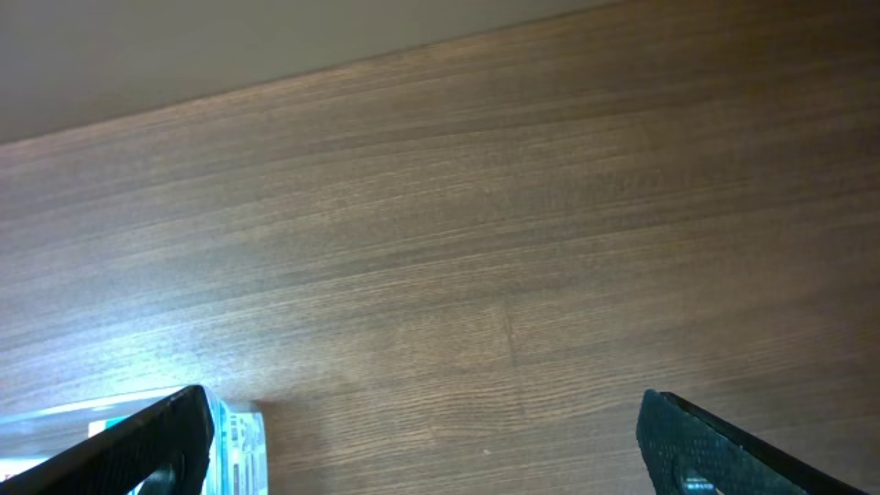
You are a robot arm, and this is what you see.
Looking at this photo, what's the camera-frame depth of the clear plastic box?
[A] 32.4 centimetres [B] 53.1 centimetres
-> A
